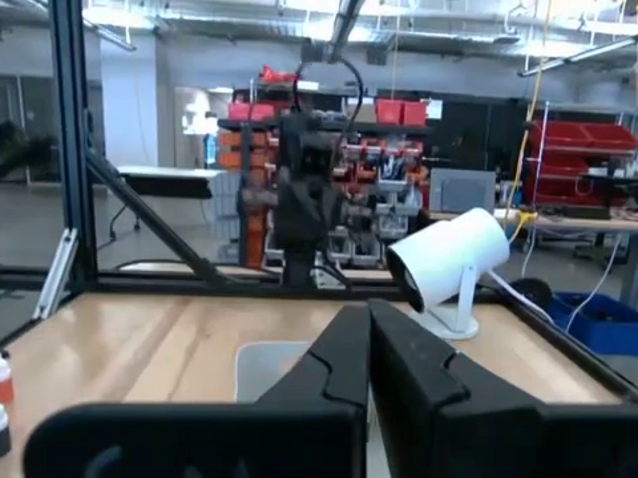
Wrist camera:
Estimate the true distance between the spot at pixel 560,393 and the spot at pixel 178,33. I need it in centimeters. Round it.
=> Around 485 centimeters, point to point.
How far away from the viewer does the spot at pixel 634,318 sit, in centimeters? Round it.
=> I'd say 243 centimeters.
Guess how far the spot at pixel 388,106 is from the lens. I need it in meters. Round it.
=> Close to 2.26 meters.
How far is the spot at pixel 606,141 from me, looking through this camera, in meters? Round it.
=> Around 3.76 meters.
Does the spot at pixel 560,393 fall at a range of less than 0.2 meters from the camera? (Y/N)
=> N.
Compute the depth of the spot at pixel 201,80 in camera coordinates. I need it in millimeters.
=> Approximately 4488 millimeters.
